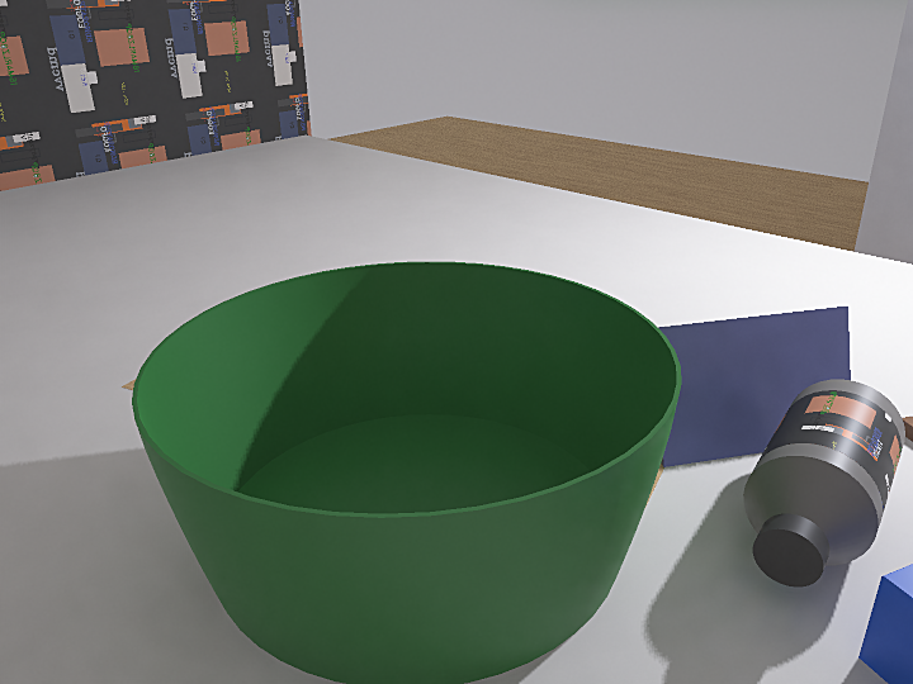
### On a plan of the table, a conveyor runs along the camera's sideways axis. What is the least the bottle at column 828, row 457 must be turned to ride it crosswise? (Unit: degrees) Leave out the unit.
35

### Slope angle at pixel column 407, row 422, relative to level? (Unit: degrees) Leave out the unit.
1

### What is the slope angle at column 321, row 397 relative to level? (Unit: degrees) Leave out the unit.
78

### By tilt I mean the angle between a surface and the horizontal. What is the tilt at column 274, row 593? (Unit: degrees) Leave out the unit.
79

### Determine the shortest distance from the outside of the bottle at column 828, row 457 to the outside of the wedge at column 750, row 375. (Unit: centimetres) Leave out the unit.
1.3

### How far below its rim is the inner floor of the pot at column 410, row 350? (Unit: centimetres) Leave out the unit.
10.0

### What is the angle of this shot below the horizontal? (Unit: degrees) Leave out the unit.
26

